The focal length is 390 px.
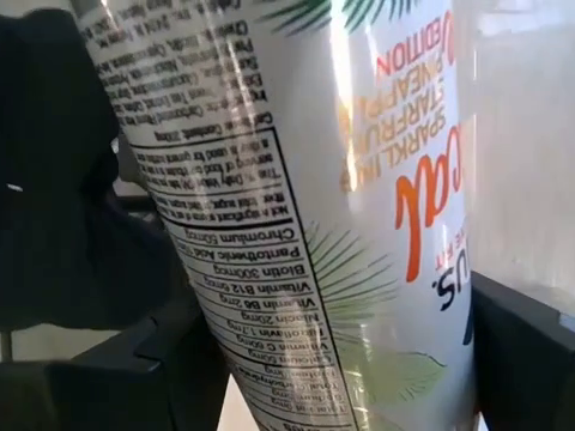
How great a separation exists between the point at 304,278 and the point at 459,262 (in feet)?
0.101

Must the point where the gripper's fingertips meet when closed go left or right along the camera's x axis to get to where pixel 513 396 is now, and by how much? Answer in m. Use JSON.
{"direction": "right", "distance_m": 0.026}

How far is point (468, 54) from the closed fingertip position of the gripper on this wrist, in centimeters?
23.8

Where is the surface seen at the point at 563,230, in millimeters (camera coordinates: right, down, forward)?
(187, 10, 252)

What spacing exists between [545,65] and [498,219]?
109mm

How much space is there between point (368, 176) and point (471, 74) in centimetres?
25.9

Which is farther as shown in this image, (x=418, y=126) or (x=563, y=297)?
(x=563, y=297)

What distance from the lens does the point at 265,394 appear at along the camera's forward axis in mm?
76

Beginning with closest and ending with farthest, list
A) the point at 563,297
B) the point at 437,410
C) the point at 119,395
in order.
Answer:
the point at 119,395
the point at 437,410
the point at 563,297

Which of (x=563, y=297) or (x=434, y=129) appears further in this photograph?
(x=563, y=297)

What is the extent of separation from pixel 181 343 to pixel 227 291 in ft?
0.037

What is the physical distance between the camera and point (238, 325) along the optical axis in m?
0.071

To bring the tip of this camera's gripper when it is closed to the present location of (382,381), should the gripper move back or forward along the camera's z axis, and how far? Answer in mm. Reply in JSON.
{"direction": "back", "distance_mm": 38}

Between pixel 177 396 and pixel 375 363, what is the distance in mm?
35

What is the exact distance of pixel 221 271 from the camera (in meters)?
0.068

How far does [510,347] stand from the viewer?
0.072 meters

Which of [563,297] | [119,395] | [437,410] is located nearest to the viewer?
[119,395]

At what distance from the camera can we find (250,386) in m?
0.077

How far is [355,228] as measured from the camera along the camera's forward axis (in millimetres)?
62

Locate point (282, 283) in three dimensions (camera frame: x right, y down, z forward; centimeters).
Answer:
(-0.1, 1.1, 6.5)

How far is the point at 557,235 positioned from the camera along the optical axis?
0.253 metres

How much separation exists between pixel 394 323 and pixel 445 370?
17 millimetres

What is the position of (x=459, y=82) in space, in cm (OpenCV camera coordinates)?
(12.4, -9.6, 27.3)

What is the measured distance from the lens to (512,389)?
7.2 centimetres

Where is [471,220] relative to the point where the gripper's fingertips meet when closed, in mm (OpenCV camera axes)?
(116, -15, 165)

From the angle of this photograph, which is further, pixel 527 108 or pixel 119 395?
pixel 527 108

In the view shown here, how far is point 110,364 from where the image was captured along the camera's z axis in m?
0.058
